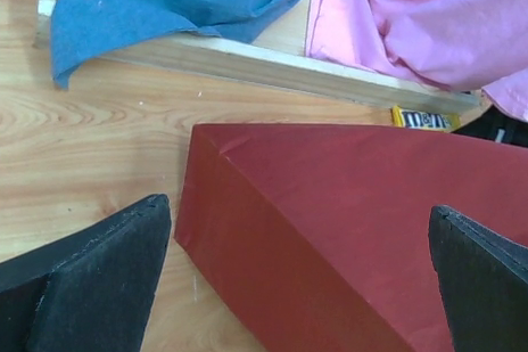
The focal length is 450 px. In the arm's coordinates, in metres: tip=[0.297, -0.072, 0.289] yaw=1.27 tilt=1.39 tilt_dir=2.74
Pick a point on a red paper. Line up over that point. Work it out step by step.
Red paper: pixel (304, 222)
Spot straight below the gripper: (132, 309)
Error right in the image ≈ 0.056 m
Error up in the image ≈ 0.033 m
Image right, in the arm's axes = (cos(yaw), sin(yaw)) = (cos(1.27), sin(1.27)) = (0.296, 0.955)
Image up, in the arm's axes = (-sin(yaw), cos(yaw)) = (-0.955, 0.296)
Move = error right * image right + error up * image up = 0.056 * (0.296, 0.955) + 0.033 * (-0.955, 0.296) = (-0.015, 0.063) m
Goal = tip + move = (0.297, -0.072) + (-0.015, 0.063) = (0.282, -0.009) m
Distance to move = sqrt((-0.015)^2 + 0.063^2) = 0.065 m
Lined up already (within 0.02 m)? 0.065 >= 0.02, so no
